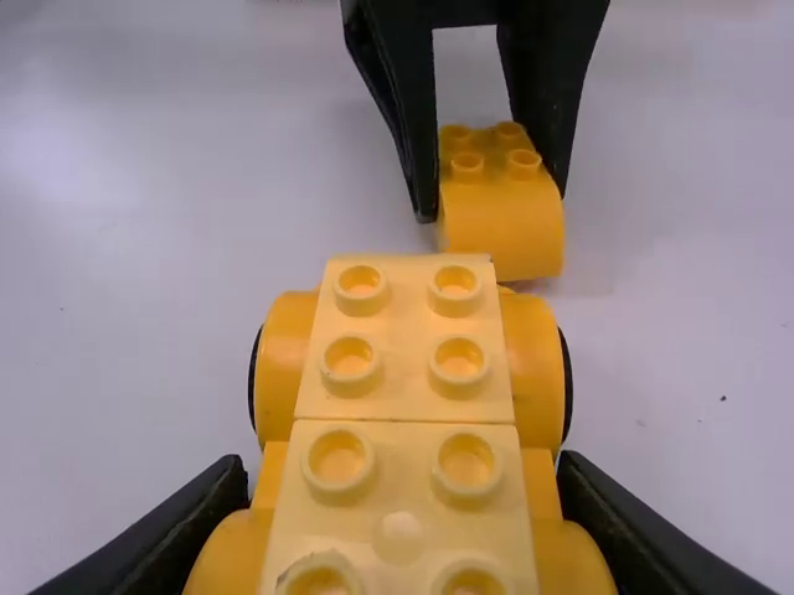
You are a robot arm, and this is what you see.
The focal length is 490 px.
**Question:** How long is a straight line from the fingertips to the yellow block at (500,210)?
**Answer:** Measured at the fingertips, my distance to the yellow block at (500,210) is 7.5 centimetres.

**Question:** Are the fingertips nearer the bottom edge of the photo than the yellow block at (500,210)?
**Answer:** Yes.

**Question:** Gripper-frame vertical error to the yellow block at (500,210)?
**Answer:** In the gripper's own frame, the vertical correction needed to align with the yellow block at (500,210) is 3.8 centimetres up.

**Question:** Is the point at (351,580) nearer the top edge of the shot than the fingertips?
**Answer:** No.

